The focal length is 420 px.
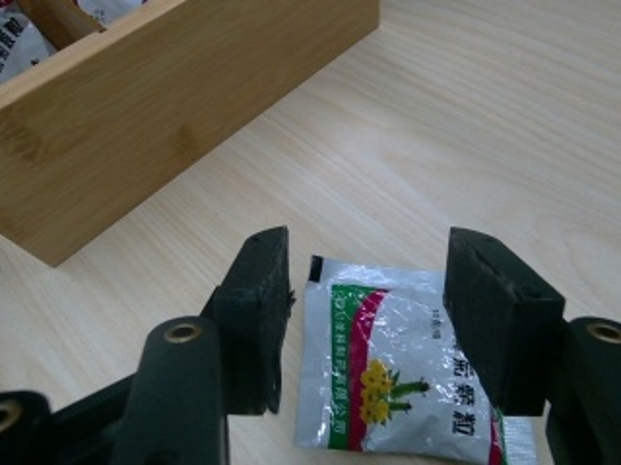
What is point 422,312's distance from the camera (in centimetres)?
15.5

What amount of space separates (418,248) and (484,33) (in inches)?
6.16

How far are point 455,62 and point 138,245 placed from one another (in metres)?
0.198

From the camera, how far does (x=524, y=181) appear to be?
192 mm

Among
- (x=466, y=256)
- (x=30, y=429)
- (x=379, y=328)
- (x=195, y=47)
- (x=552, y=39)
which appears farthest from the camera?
(x=552, y=39)

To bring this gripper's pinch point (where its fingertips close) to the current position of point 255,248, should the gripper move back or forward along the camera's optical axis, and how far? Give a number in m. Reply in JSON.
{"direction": "back", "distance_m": 0.021}

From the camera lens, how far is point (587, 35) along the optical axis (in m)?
0.238

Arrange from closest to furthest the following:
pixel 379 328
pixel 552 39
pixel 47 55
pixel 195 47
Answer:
1. pixel 379 328
2. pixel 195 47
3. pixel 47 55
4. pixel 552 39

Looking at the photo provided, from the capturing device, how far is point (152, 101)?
18.6 cm

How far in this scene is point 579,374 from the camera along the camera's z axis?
5.9cm

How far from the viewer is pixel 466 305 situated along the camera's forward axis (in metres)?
0.087

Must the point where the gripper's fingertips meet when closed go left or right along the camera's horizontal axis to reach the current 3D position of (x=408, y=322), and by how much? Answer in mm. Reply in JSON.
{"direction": "right", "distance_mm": 22}

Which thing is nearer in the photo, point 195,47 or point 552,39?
point 195,47

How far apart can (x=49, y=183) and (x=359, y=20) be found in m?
0.187

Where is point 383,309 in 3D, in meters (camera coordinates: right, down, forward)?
(0.028, 0.029, 0.158)

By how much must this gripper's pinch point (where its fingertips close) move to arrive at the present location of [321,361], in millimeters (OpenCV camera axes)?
(-11, 38, 35)

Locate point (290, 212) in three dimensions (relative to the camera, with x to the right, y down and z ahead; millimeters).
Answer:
(-9, -10, 200)

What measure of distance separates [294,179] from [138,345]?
102 millimetres

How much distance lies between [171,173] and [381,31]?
15.6cm

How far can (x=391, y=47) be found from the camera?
0.253 metres

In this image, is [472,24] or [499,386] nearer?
[499,386]

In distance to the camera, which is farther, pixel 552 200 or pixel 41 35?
pixel 41 35

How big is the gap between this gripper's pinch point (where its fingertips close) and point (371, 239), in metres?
0.077

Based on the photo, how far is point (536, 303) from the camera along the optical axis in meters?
0.067

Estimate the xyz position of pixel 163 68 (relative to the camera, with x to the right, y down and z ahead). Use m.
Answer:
(-0.062, -0.069, 0.181)

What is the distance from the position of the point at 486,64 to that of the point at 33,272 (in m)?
0.258

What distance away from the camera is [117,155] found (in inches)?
7.47
